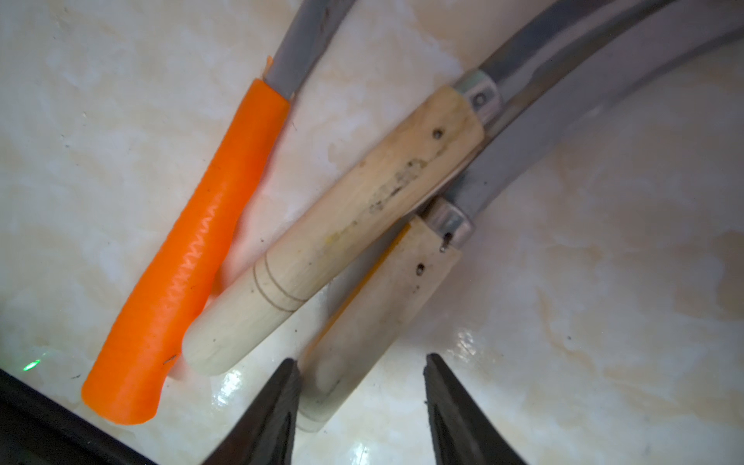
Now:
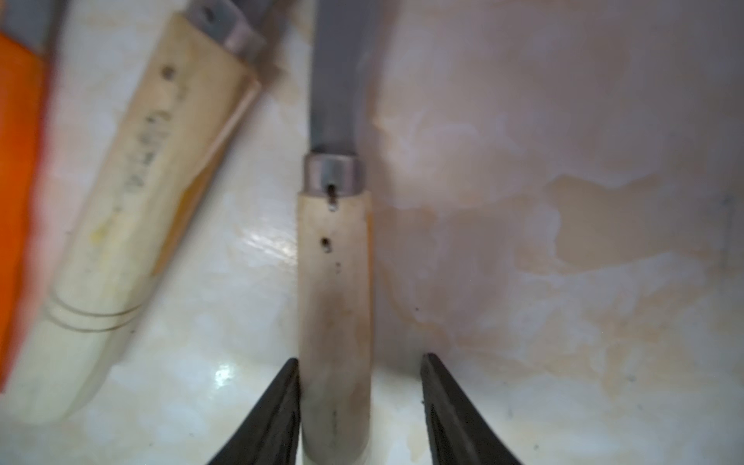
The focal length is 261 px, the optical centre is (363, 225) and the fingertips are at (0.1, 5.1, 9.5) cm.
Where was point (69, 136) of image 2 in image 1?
[285, 163]
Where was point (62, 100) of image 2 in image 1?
[289, 135]
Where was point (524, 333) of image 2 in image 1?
[673, 372]
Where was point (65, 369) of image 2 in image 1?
[249, 335]
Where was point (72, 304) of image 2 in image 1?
[284, 286]
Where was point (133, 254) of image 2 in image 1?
[344, 260]
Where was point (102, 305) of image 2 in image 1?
[302, 292]
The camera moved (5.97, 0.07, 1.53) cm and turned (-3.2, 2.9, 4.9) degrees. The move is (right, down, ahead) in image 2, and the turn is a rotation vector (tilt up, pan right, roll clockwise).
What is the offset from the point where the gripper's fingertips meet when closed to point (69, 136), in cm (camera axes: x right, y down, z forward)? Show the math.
Same point in image 1: (285, 163)
Lens distortion: small
With the camera's turn undone = (285, 163) rotated by (3.2, -2.9, -4.9) degrees = (263, 154)
Disparity in x = 263 - 69 = 194 px
Pixels from centre = 263 - 363 = -100 px
Depth = (focal length * move right - pixels from centre * move ahead) / disparity = (261 * 5.97 - (-100) * 1.53) / 194 = (1558.17 - (-153)) / 194 = 1711.17 / 194 = 8.8 cm
Right of the camera ≈ -10.0 cm
Down from the camera ≈ -2.8 cm
From the fingertips = (right, down, depth) - fingertips = (-10.0, -2.8, 8.8) - (0.1, 5.1, 9.5) = (-10.1, -7.9, -0.7) cm
Would the fingertips close on that exact spot? no
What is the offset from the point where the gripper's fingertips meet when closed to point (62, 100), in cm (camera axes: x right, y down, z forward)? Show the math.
Same point in image 1: (289, 135)
Lens distortion: small
With the camera's turn undone = (289, 135) rotated by (3.2, -2.9, -4.9) degrees = (264, 124)
Disparity in x = 264 - 62 = 202 px
Pixels from centre = 264 - 363 = -99 px
Depth = (focal length * move right - pixels from centre * move ahead) / disparity = (261 * 5.97 - (-99) * 1.53) / 202 = (1558.17 - (-151.47)) / 202 = 1709.64 / 202 = 8.5 cm
Right of the camera ≈ -9.8 cm
Down from the camera ≈ -3.8 cm
From the fingertips = (right, down, depth) - fingertips = (-9.8, -3.8, 8.5) - (0.1, 5.1, 9.5) = (-9.9, -8.9, -1.0) cm
Would the fingertips close on that exact spot? no
